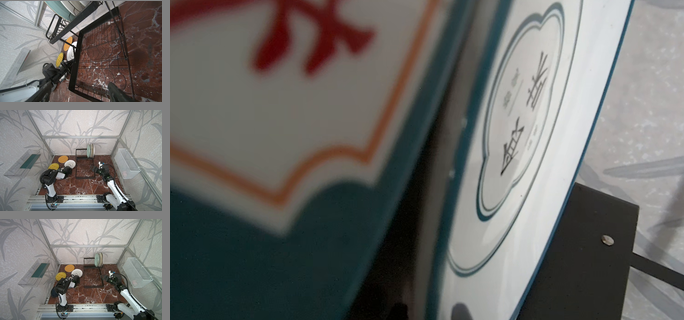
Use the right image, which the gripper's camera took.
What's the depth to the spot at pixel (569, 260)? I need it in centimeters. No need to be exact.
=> approx. 21 cm
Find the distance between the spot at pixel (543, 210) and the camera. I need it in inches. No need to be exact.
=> approx. 7 in
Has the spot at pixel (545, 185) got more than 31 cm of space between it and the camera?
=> no
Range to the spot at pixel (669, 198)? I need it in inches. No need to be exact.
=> approx. 15 in
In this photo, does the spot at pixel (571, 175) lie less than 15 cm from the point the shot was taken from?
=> no
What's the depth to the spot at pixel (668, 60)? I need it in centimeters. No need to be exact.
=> approx. 32 cm
